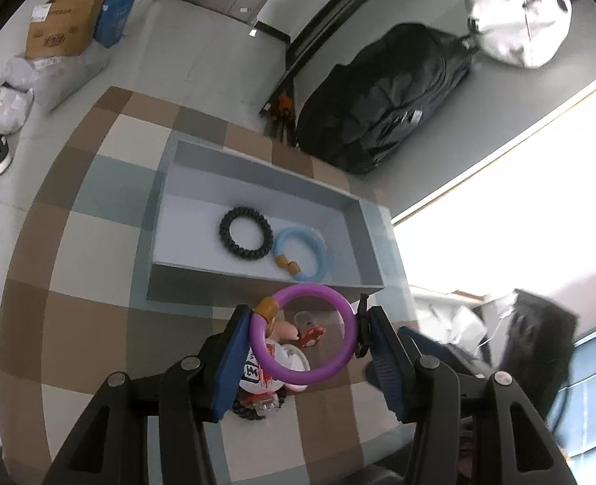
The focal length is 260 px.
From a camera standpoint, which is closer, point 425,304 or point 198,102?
point 198,102

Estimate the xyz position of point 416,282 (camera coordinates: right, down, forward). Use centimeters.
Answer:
(45.9, 15.4, 93.3)

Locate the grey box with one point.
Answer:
(266,288)

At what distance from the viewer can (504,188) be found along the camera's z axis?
1.432 ft

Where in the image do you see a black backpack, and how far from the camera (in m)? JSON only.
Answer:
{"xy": [385, 98], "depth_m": 0.434}

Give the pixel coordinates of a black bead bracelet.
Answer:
(245,237)

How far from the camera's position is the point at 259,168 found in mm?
203

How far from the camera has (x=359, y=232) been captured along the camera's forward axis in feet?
0.825

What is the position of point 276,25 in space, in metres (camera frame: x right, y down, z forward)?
(-0.210, -1.930, 1.744)

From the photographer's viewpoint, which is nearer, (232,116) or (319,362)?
(319,362)

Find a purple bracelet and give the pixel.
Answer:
(328, 368)

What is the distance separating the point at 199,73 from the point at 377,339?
4.400 feet

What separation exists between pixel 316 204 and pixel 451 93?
1.509ft

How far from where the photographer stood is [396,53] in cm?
40.7

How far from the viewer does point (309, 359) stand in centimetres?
21.2

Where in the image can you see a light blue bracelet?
(308,251)

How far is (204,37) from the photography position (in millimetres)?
1210

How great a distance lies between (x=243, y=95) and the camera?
1.110 metres

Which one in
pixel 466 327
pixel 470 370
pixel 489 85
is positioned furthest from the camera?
pixel 466 327

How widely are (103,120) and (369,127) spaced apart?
18.65 inches

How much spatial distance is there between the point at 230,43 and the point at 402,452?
201.6 centimetres

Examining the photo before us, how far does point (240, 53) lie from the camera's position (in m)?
1.331
